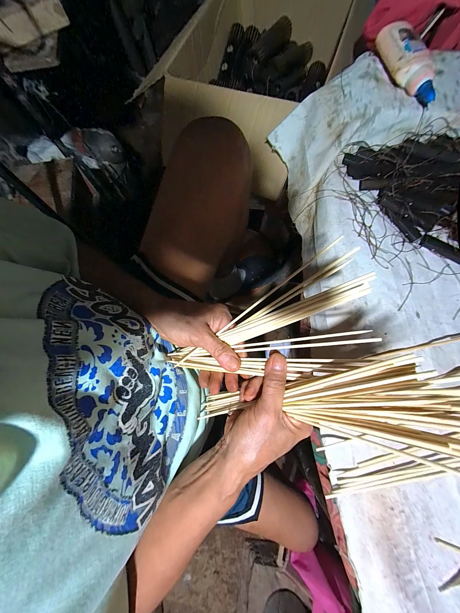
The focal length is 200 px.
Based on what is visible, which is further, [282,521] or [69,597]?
[282,521]

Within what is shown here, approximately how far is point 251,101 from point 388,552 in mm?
662

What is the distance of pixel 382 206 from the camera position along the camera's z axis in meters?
0.283

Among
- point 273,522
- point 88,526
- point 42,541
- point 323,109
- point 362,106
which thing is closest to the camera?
point 42,541

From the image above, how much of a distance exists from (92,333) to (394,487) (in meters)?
0.343

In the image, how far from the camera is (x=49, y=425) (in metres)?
0.136

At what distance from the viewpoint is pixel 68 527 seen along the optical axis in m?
0.139

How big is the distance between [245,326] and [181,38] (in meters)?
0.686

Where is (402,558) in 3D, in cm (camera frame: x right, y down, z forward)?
(17.1, 25.0, 20.2)

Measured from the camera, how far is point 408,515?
21.0cm

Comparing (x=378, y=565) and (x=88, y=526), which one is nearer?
(x=88, y=526)

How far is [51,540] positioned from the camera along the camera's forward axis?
12.7 cm

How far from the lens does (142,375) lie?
9.61 inches

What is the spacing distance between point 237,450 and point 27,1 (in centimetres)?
78.7

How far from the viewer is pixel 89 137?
735 mm

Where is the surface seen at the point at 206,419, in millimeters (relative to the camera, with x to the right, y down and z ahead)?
(-36, 177, 319)

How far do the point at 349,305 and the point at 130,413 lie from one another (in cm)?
28.7

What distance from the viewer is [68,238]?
257 millimetres

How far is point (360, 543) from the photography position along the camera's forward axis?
203 mm

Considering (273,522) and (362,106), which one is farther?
(273,522)

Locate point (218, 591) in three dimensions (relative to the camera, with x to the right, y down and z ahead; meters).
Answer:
(-0.044, 1.042, 0.743)

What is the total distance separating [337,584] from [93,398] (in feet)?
2.650

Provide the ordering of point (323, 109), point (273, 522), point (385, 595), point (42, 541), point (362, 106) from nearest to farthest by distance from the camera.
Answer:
point (42, 541) < point (385, 595) < point (362, 106) < point (323, 109) < point (273, 522)
